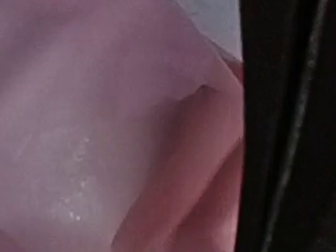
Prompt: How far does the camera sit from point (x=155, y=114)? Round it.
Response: 0.13 meters

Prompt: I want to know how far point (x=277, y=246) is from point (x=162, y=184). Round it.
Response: 0.07 meters

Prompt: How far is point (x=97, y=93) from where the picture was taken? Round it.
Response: 0.13 meters

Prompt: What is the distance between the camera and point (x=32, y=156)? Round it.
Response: 0.12 meters

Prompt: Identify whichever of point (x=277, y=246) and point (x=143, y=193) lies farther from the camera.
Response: point (x=143, y=193)

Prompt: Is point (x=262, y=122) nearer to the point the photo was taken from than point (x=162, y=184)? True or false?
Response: true

